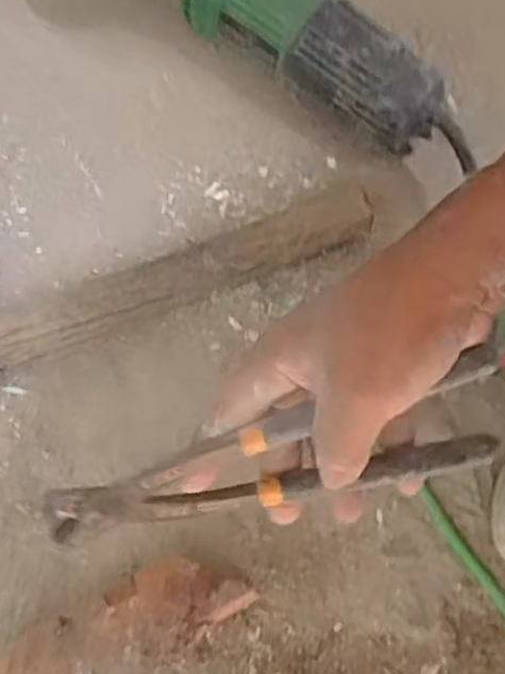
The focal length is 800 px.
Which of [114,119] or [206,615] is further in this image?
[114,119]

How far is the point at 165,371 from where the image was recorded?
0.52 meters

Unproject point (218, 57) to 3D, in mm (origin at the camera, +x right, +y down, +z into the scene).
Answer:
(-26, -196, 583)

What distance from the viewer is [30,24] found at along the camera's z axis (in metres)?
0.59

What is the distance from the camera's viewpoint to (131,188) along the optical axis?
558 millimetres

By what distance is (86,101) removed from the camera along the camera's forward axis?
0.57 m

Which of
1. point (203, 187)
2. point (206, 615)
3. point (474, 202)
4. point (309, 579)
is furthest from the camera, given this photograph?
point (203, 187)

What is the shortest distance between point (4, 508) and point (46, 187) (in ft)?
0.73

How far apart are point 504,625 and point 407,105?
328 millimetres

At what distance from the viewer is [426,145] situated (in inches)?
22.57

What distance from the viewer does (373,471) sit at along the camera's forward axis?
39.1 centimetres

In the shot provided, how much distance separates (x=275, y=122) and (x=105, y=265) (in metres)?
0.15

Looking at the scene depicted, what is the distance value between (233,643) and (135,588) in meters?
0.08

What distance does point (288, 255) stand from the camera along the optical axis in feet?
1.74

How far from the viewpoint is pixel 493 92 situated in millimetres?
604

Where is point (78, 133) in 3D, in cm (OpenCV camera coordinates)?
(-12.2, -14.1, 56.6)

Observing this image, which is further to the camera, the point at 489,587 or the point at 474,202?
the point at 489,587

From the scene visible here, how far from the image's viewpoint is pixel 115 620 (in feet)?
1.40

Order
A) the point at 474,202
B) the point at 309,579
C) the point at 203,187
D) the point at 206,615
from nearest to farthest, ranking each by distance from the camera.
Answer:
1. the point at 474,202
2. the point at 206,615
3. the point at 309,579
4. the point at 203,187

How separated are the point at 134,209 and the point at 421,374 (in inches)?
11.37

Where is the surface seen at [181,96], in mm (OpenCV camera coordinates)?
(-51, -169, 580)

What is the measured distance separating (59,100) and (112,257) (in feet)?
0.41
